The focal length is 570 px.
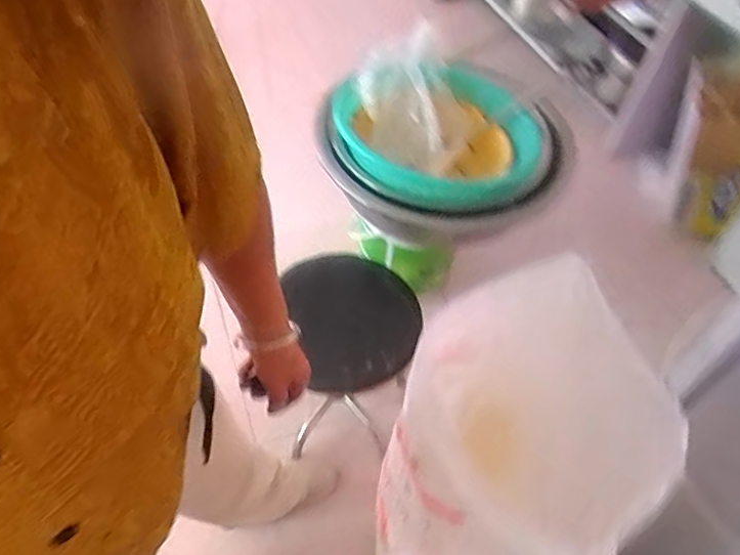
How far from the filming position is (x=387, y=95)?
4.035ft

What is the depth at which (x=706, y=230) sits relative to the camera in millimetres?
1784

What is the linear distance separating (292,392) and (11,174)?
50.6cm

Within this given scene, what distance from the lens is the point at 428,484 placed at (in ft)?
2.244

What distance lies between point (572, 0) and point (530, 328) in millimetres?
1619

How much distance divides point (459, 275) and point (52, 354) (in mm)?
1287

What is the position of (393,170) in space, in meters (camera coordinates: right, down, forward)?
(0.045, -0.206, 1.108)

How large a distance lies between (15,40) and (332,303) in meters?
0.937

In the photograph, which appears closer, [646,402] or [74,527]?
[74,527]

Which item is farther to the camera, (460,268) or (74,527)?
(460,268)

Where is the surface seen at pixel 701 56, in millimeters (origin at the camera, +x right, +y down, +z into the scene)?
(815, -543, 1437)

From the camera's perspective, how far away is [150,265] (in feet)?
0.883

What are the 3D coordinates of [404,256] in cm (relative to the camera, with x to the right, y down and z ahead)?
(9.5, -5.8, 158.0)

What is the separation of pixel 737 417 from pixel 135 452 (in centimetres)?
84.9

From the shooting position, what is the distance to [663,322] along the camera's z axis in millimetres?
1655

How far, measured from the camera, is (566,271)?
0.722 meters

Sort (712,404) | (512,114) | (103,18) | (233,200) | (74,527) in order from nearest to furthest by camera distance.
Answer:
(103,18)
(74,527)
(233,200)
(712,404)
(512,114)

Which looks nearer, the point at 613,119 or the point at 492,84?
the point at 492,84

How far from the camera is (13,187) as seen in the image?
0.661 feet

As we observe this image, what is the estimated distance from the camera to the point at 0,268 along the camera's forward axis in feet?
0.657

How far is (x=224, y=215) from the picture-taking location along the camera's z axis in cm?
42.3

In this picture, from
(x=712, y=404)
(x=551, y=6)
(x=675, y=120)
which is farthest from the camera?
(x=551, y=6)

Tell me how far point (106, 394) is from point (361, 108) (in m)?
1.034
